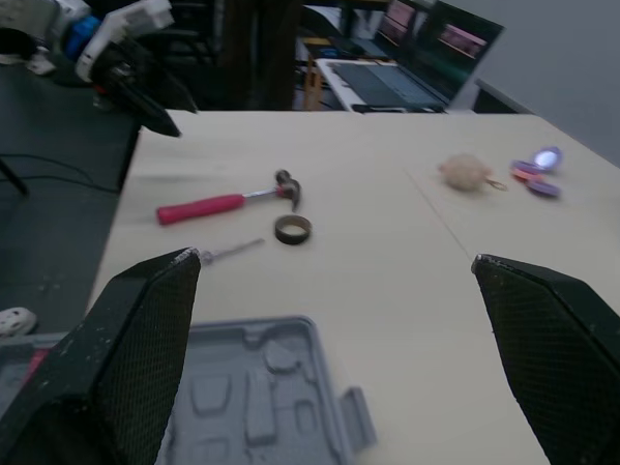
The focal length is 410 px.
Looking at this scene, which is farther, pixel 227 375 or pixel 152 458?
pixel 227 375

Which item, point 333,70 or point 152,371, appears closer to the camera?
point 152,371

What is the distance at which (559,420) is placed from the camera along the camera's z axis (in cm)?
7.1

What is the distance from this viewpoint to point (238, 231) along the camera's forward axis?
456mm

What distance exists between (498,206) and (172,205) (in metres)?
0.433

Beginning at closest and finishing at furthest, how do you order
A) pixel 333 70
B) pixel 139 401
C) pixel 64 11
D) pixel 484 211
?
pixel 139 401 → pixel 64 11 → pixel 484 211 → pixel 333 70

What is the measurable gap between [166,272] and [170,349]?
0.015 metres

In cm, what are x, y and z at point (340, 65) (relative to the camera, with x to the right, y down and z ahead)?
(10.1, -56.5, 136.4)

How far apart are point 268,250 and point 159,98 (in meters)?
0.225

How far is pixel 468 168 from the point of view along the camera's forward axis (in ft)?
1.862

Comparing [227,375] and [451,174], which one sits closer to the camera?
[227,375]

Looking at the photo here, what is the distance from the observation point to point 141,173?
53.3 centimetres

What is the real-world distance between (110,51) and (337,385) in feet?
1.297

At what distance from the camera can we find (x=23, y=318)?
3.557ft

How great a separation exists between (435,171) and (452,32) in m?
0.794

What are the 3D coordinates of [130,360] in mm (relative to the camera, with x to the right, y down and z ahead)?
(-28, 20, 63)

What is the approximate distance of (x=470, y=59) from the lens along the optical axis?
110.4 centimetres

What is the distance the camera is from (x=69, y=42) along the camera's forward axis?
407mm

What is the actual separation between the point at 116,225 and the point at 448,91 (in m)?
1.008

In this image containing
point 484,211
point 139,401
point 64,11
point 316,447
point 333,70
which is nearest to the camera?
point 139,401

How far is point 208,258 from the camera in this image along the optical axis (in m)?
0.415

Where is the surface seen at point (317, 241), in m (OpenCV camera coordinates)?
(0.008, 0.010, 0.454)

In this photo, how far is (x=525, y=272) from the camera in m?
0.083
